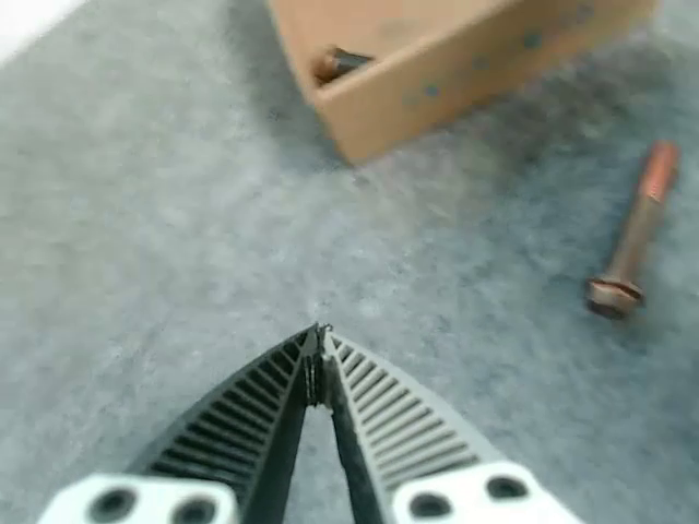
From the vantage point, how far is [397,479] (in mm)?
80

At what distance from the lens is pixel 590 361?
0.601ft

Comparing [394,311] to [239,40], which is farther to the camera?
[239,40]

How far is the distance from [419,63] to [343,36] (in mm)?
97

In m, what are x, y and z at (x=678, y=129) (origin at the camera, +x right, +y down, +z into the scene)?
(0.133, -0.053, 0.199)

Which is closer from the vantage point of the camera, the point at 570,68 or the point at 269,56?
the point at 570,68

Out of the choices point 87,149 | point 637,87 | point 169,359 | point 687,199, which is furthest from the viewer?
point 87,149

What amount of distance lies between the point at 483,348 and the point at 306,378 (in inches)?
4.02

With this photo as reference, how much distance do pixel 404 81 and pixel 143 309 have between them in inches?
6.97

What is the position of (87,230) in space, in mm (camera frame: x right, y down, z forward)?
(-158, -18, 300)

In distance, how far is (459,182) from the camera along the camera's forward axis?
0.739 ft

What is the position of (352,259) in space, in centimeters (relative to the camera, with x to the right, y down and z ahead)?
(0.2, -0.1, 23.1)

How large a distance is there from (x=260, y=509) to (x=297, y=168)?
0.656ft

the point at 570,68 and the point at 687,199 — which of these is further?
the point at 570,68

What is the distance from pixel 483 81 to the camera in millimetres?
219

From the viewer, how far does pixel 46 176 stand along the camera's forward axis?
1.089 feet

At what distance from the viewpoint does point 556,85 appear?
22.5 centimetres

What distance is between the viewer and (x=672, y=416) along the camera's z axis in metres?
0.169

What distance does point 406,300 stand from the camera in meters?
0.215

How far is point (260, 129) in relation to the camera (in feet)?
0.914

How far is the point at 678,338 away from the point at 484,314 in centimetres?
6.7

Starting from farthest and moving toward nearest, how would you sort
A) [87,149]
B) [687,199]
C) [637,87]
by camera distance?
[87,149] > [637,87] > [687,199]

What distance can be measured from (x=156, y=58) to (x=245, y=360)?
8.81 inches
